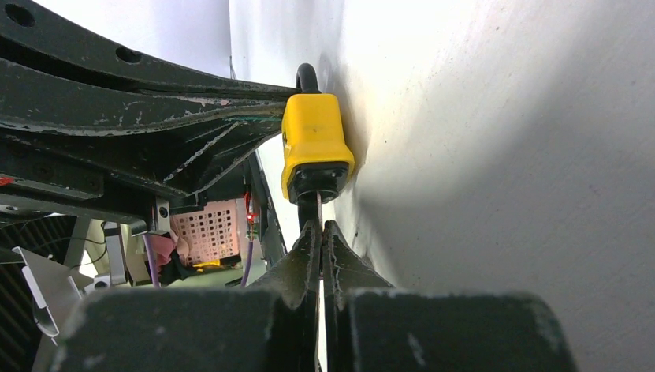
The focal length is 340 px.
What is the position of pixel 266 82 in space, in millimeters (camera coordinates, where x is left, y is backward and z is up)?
(59, -333, 101)

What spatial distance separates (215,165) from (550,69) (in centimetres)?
15.8

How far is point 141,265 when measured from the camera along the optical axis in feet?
2.689

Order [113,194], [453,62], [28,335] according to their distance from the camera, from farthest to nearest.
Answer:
[28,335] → [113,194] → [453,62]

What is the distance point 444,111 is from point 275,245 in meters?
0.303

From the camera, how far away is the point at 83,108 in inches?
4.62

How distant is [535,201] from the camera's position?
69mm

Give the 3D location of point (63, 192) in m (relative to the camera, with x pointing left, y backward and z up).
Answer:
(0.099, -0.126, -0.002)

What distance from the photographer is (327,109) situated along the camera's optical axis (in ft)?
0.471

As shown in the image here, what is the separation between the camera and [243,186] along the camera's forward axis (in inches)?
18.27

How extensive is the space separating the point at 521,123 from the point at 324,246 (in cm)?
6.7

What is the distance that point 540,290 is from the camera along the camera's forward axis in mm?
70

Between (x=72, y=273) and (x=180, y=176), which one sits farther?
(x=72, y=273)

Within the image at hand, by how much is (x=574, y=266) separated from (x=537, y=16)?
4.8 centimetres

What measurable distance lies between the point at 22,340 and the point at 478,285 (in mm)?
3500

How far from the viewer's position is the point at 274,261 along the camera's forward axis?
0.379 meters

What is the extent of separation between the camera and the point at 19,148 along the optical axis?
4.41 inches

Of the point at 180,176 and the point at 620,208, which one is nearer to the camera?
the point at 620,208

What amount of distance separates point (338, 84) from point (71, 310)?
0.752 m

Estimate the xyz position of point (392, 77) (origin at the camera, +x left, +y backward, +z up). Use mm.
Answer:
(-22, -116, 37)

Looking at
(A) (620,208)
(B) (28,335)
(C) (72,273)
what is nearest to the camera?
(A) (620,208)

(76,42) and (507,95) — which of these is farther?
(76,42)

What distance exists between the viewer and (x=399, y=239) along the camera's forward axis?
0.403ft
